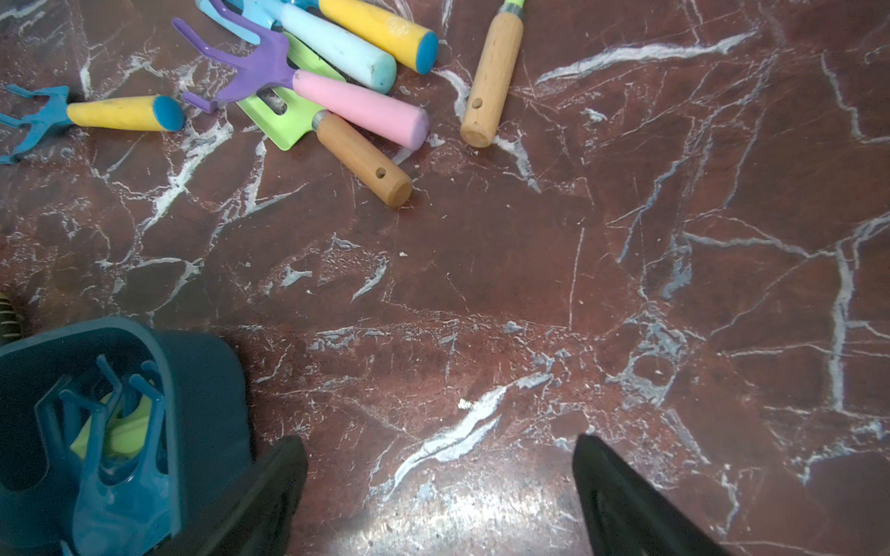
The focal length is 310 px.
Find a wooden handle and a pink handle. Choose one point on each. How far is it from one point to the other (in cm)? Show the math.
Wooden handle: pixel (384, 178), depth ≈ 20.2 cm
Pink handle: pixel (387, 116), depth ≈ 21.0 cm
Difference in the image plane ≈ 4.1 cm
Depth difference = 21.0 - 20.2 = 0.8 cm
Straight-line distance = sqrt(difference in the image plane^2 + depth difference^2) = sqrt(4.1^2 + 0.8^2) = 4.2 cm
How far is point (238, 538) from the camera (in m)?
0.07
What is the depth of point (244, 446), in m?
0.21
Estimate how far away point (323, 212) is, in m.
0.24
